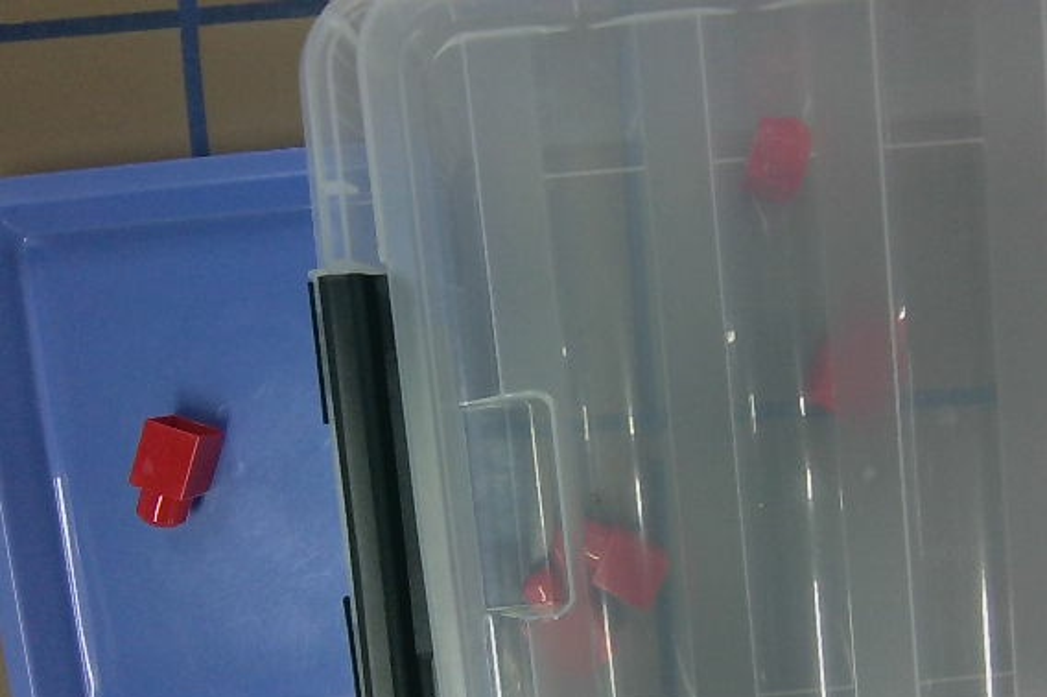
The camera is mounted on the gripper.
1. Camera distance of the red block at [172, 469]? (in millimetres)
450
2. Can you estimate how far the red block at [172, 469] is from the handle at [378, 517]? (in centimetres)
20.0
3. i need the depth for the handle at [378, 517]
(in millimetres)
311
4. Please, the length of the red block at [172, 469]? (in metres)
0.060
